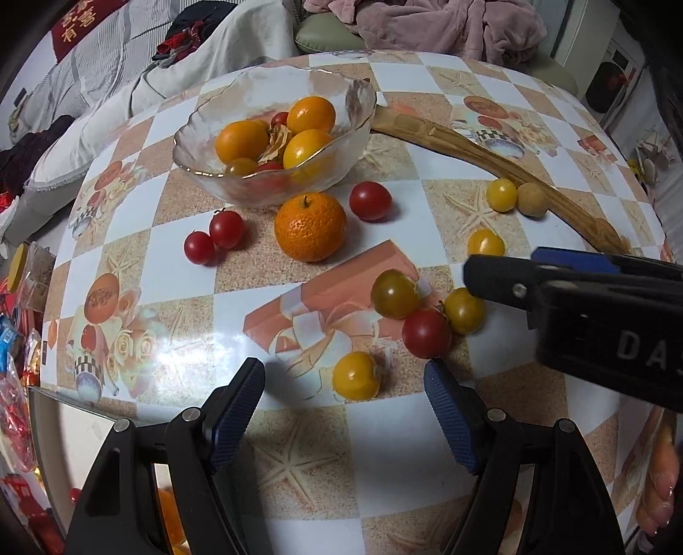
* **pixel 237,412 z distance from camera:** 8.2 centimeters
* **pixel 467,500 z distance from camera:** 9.5 centimeters
* **pixel 162,374 z distance from camera:** 12.2 centimeters
* **pixel 123,300 z distance from camera:** 13.8 centimeters
* **pixel 278,480 z distance from camera:** 10.4 centimeters
